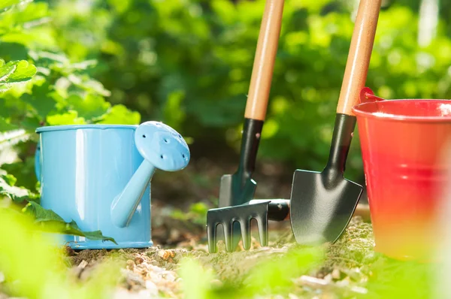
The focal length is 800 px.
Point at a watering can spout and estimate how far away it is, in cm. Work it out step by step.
Position in the image: (155, 158)
Opposite edges: (114, 224), (172, 128)
Apparent span = √((172 - 114)² + (224 - 128)²) = 112 px
Real span ≈ 8.5 cm
Depth = focal length · real span / apparent span = 800 · 8.5 / 112 = 60.7 cm
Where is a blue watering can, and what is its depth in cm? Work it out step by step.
Position in the image: (105, 177)
Opposite edges: (40, 194), (189, 155)
Apparent span = √((189 - 40)² + (194 - 155)²) = 154 px
Real span ≈ 12.1 cm
Depth = focal length · real span / apparent span = 800 · 12.1 / 154 = 62.9 cm
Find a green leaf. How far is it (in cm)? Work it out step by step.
Position in the image: (59, 223)
Opposite edges: (23, 209), (116, 243)
Apparent span = √((116 - 23)² + (243 - 209)²) = 99 px
Real span ≈ 7.4 cm
Depth = focal length · real span / apparent span = 800 · 7.4 / 99 = 59.8 cm
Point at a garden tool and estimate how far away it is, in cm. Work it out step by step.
Position in the image: (244, 221)
Opposite edges: (207, 234), (289, 206)
Apparent span = √((289 - 207)² + (234 - 206)²) = 87 px
Real span ≈ 7.0 cm
Depth = focal length · real span / apparent span = 800 · 7.0 / 87 = 64.4 cm
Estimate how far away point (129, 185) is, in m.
0.621
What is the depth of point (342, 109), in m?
0.631
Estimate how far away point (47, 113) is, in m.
0.714
